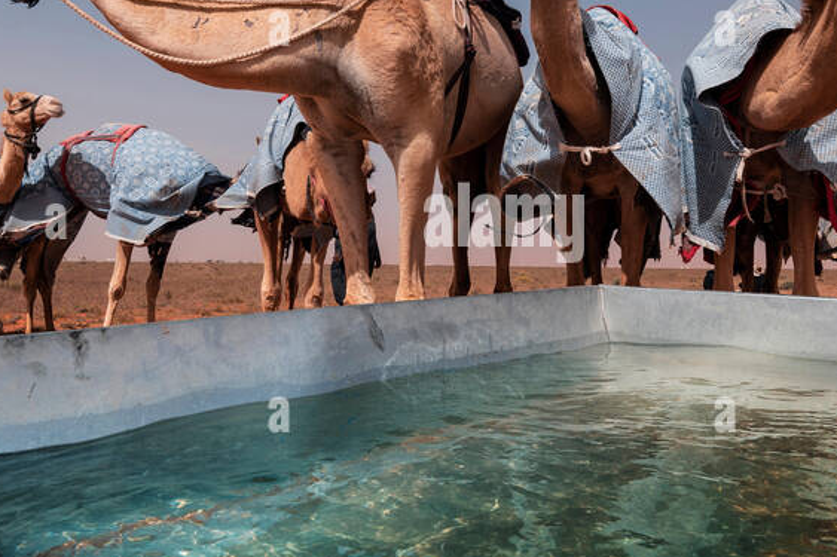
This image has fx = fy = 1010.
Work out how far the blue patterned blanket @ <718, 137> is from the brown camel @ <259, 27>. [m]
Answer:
1.60 meters
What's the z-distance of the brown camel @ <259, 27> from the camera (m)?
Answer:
2.67 meters
